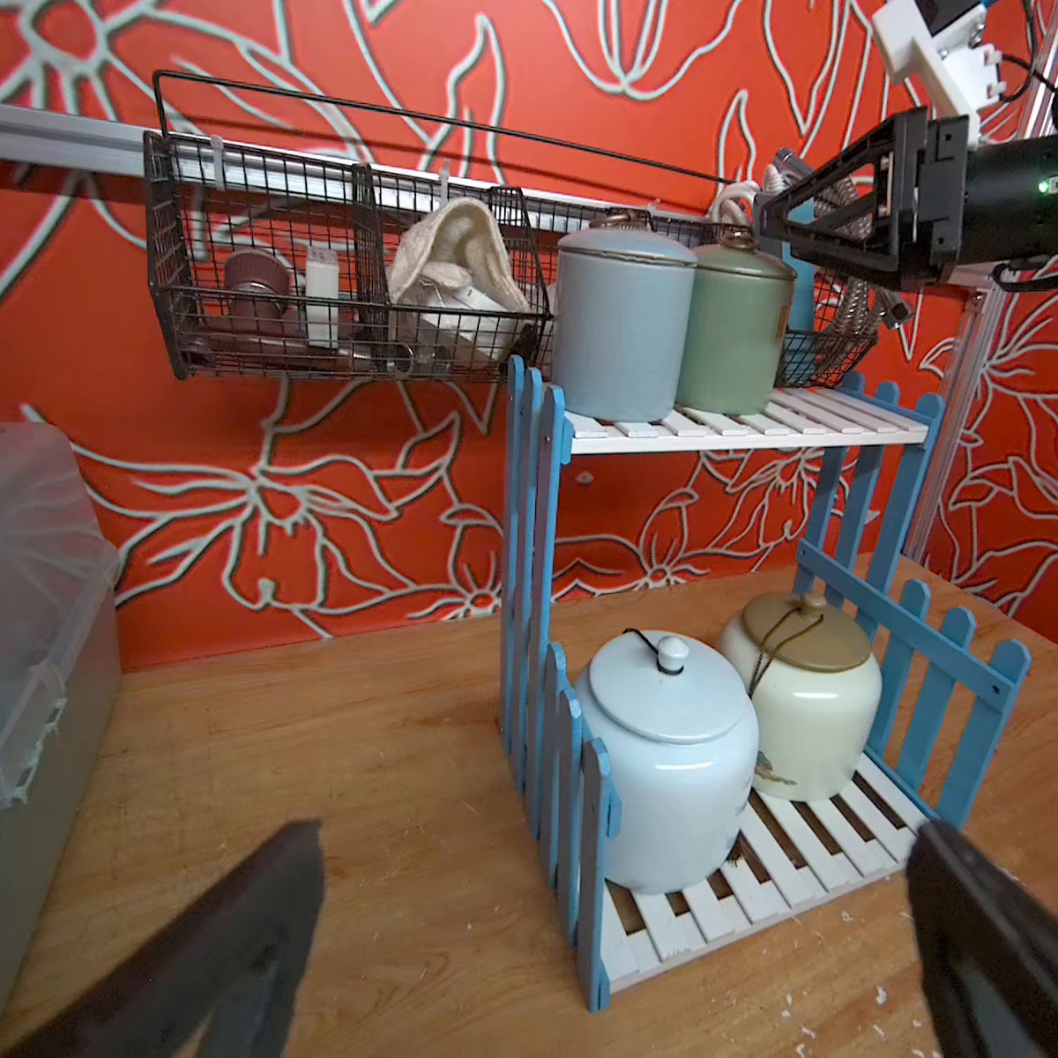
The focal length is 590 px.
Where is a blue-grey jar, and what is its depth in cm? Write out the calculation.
Pixel: (625, 270)
Edge pixels: (557, 314), (687, 322)
Apparent size = sqrt((687 - 557)^2 + (322 - 314)^2) = 130 px
Actual size: about 7.1 cm
Distance = focal length * actual size / apparent size = 590 * 7.1 / 130 = 32.2 cm
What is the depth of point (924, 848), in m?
0.09
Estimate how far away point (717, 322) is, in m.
0.35
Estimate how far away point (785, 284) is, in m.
0.35
